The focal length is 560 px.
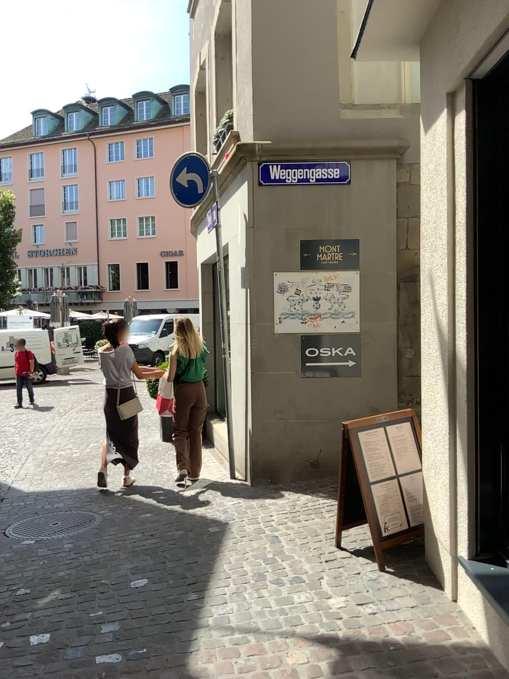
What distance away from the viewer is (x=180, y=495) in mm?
4918

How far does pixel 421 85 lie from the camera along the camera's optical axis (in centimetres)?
309

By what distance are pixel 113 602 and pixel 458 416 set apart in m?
2.04

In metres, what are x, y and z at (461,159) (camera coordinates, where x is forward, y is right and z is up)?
(2.66, 0.97, 0.84)

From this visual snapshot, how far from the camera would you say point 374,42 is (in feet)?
10.7

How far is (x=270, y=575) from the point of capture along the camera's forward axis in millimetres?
3184

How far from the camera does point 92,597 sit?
308 centimetres

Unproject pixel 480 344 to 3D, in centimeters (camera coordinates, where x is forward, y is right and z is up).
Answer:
(255, 102, -3)

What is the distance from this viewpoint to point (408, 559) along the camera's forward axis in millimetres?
3271

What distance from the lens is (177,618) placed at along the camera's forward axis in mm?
2793

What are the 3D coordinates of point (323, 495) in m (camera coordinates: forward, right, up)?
(4.82, 0.58, -1.36)

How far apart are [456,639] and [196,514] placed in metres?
2.33

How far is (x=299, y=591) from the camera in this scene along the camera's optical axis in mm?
2977

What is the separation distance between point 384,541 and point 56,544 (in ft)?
7.33

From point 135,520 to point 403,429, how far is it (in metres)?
2.18

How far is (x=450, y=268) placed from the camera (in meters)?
2.79

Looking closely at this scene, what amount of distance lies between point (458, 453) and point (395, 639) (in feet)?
2.91
